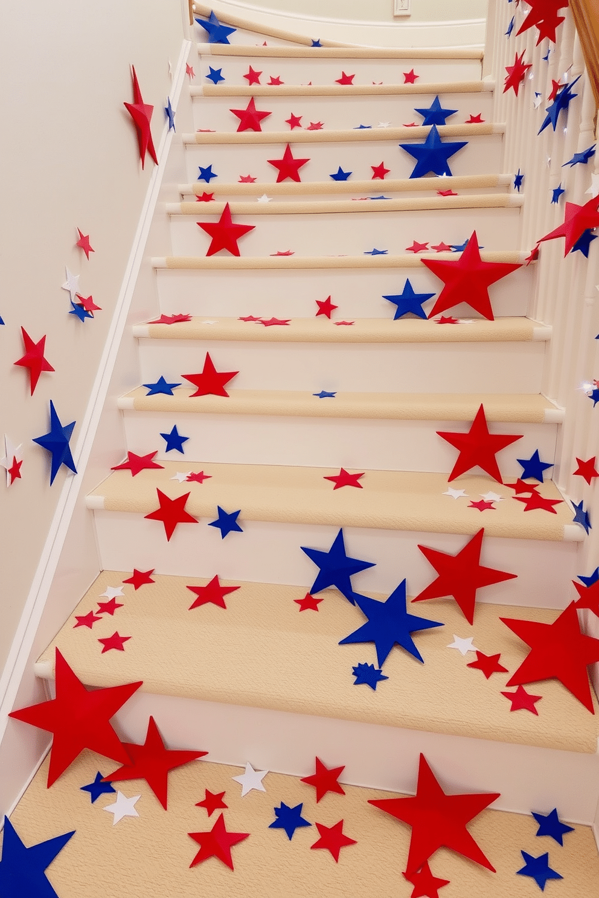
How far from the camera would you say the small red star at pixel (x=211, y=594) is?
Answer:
Approx. 1.59 m.
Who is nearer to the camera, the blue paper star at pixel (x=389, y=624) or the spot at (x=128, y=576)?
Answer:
The blue paper star at pixel (x=389, y=624).
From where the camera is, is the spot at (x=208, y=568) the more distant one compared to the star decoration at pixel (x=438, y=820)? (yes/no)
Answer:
Yes.
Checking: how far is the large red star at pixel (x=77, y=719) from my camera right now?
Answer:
Approx. 1.40 m.
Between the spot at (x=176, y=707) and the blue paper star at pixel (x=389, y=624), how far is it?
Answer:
Approx. 0.44 m.
